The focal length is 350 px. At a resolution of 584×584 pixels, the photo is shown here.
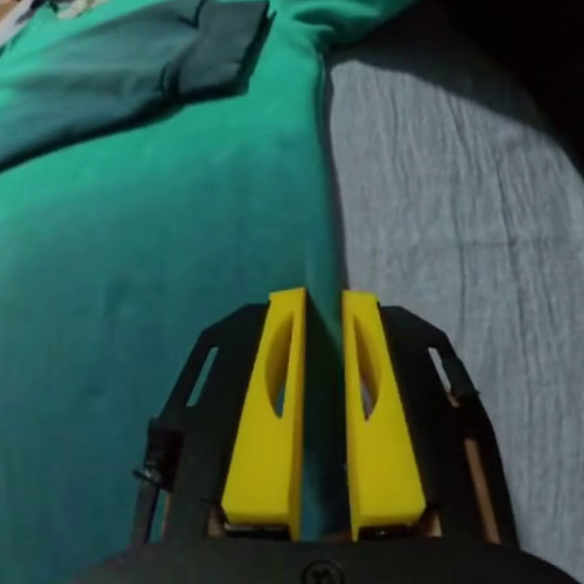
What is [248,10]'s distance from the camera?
0.230 metres

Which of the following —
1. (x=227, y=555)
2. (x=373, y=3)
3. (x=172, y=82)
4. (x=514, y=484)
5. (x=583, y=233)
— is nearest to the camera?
(x=227, y=555)

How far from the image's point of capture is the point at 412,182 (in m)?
0.188

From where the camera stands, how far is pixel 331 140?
0.207 m

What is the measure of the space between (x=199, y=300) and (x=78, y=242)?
0.109 meters

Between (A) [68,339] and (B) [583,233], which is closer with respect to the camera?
(B) [583,233]

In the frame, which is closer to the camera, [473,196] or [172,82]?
[473,196]

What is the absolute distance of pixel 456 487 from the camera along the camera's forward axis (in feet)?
0.192

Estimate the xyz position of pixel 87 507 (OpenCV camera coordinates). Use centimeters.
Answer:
(-12.0, 11.9, 16.2)

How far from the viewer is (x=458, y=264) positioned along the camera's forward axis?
0.170 metres

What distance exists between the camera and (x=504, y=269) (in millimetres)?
164

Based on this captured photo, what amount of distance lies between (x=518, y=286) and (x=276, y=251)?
128 mm

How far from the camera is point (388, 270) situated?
176 millimetres

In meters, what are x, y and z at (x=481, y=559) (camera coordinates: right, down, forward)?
(0.029, 0.043, 0.041)

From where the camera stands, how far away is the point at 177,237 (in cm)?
20.1

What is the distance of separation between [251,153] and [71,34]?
1.085 feet

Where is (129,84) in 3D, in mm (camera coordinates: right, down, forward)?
(-129, -160, 236)

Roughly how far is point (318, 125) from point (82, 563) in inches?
11.62

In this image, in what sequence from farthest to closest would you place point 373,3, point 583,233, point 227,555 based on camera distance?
1. point 373,3
2. point 583,233
3. point 227,555

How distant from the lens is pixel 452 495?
0.188 feet

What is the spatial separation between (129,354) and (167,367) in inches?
1.05

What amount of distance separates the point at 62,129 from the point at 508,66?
1.153 feet

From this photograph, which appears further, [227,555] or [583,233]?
[583,233]
